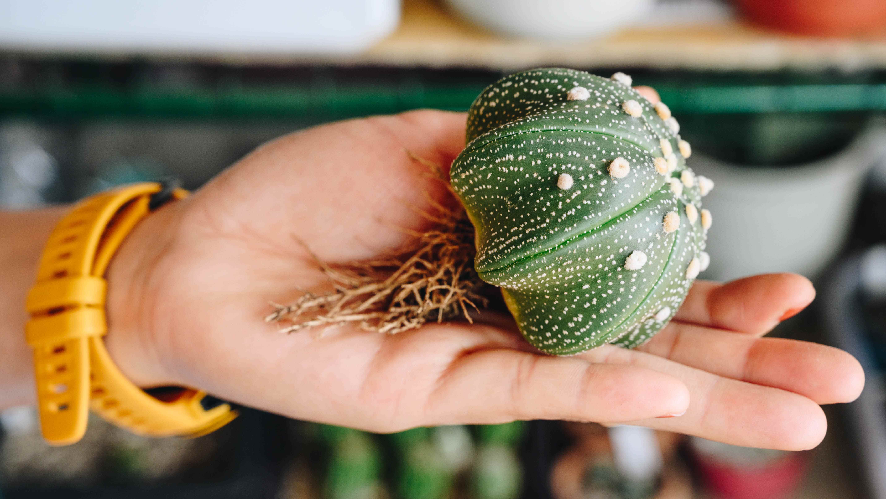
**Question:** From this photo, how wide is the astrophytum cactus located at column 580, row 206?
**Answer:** About 2.4in

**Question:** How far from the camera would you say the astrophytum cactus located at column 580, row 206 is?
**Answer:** About 6.5in

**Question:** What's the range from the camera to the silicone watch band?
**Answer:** About 8.4in

